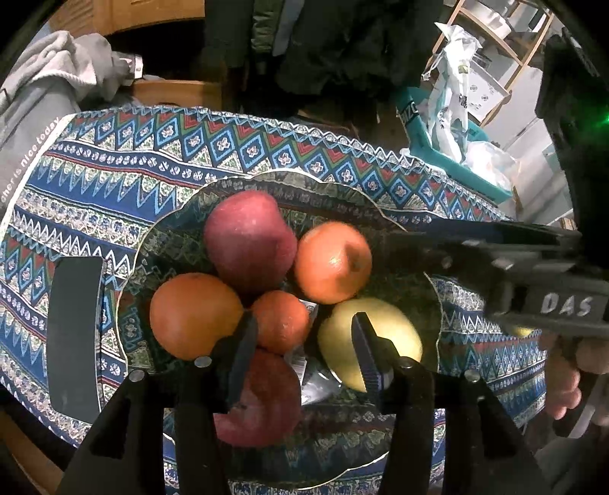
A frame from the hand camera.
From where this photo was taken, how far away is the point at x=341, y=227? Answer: 17.4 cm.
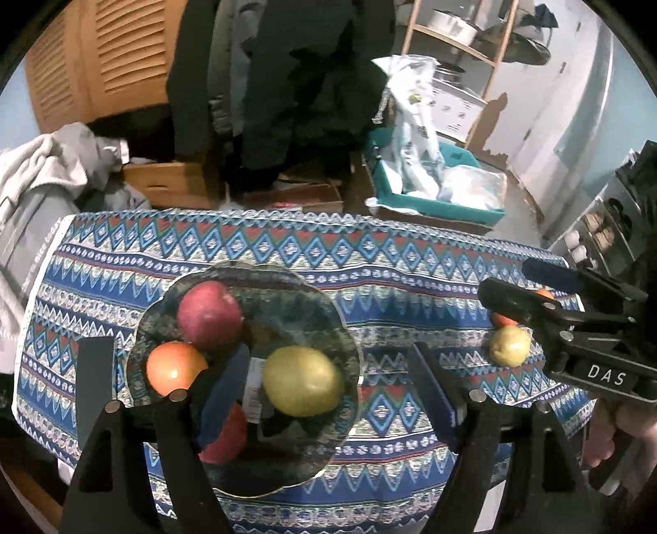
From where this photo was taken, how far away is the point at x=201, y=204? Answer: 74.2 cm.
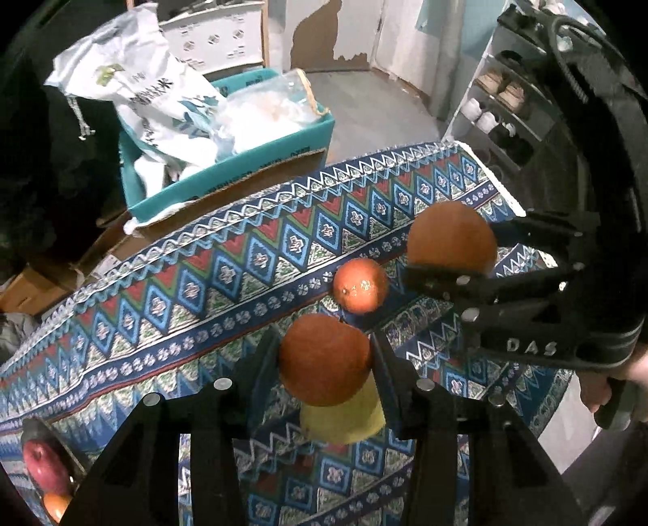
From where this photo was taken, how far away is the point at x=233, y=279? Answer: 21.6 cm.
